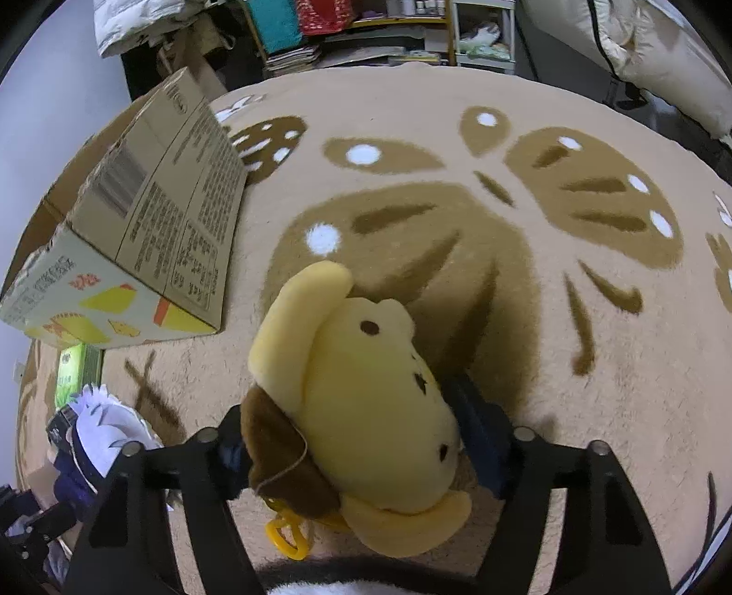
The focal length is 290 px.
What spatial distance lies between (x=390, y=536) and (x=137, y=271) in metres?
0.135

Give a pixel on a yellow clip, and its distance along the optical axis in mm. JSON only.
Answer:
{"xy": [288, 538], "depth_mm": 95}

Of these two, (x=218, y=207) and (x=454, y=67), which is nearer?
(x=218, y=207)

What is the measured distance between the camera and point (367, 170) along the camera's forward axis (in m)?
0.185

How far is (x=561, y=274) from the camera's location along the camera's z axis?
12.8 centimetres

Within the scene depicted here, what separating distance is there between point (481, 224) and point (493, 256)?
0.022m

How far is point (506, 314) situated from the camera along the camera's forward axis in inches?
4.96

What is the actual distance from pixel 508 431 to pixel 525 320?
0.218ft

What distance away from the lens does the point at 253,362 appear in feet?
0.256

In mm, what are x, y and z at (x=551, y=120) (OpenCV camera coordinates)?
(181, -174, 196)

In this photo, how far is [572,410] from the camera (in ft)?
0.323

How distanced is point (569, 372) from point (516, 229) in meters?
0.084

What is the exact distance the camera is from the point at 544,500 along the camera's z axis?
0.149 ft

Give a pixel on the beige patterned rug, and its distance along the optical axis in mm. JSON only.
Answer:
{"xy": [506, 158], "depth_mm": 174}

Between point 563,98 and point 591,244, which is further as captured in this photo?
point 563,98

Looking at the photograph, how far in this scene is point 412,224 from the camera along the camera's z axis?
0.158m

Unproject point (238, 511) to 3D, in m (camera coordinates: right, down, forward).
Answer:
(-0.064, 0.107, 0.104)

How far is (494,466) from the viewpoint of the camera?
6.6cm

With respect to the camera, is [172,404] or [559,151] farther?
[559,151]
